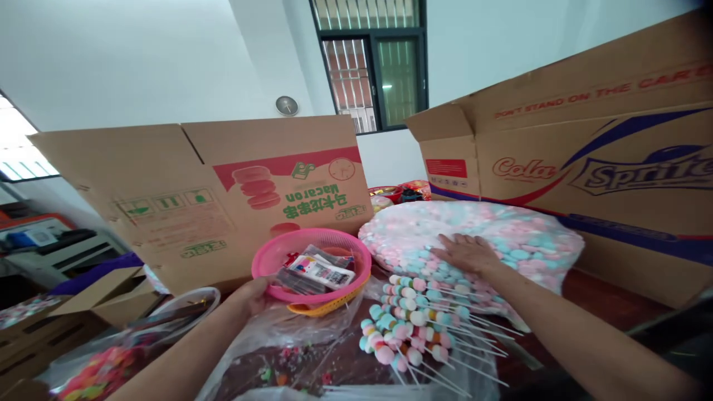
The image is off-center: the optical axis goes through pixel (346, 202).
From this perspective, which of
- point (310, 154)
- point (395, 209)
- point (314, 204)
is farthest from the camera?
point (395, 209)

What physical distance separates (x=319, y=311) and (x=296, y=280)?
0.329 ft

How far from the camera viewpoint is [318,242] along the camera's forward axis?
60.4 centimetres

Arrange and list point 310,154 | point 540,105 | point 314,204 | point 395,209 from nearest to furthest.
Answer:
point 540,105, point 310,154, point 314,204, point 395,209

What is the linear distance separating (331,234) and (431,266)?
12.03 inches

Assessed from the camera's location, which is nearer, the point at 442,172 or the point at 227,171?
the point at 227,171

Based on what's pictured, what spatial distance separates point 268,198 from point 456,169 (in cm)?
70.5

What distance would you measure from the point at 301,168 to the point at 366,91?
219.7 centimetres

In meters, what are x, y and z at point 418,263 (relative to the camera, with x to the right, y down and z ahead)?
(0.175, 0.196, 0.430)

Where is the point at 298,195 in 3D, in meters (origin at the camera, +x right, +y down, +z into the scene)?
(-0.160, -0.031, 0.592)

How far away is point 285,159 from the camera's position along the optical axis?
1.783ft

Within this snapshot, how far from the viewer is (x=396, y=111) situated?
2149 millimetres

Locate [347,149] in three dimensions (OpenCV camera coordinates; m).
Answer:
(0.005, -0.245, 0.616)

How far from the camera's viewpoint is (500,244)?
408 mm

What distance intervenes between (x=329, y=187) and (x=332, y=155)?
5.74 inches

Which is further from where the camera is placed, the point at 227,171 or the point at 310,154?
the point at 310,154

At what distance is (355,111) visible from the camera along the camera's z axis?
214.1 cm

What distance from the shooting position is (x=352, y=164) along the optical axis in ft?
2.108

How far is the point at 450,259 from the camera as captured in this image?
1.297 ft

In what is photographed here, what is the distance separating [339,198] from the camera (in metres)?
0.662

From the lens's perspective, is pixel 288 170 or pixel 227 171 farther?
pixel 288 170

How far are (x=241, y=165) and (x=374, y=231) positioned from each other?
482 mm

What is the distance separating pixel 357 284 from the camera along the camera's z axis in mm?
386
